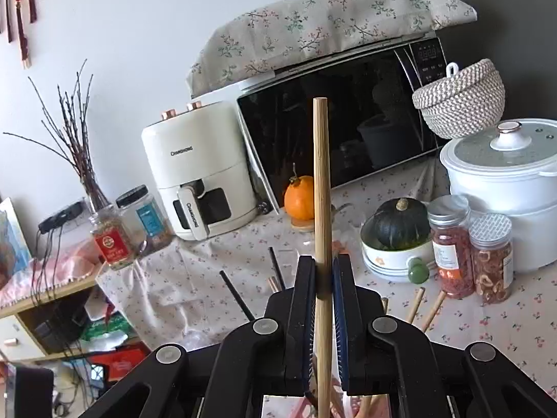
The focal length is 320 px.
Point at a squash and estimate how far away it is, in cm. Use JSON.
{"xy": [299, 196], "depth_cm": 51.0}
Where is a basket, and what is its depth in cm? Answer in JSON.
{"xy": [461, 104], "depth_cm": 45.2}
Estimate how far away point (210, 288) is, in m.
0.672
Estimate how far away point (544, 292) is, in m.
0.347
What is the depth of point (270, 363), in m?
0.073
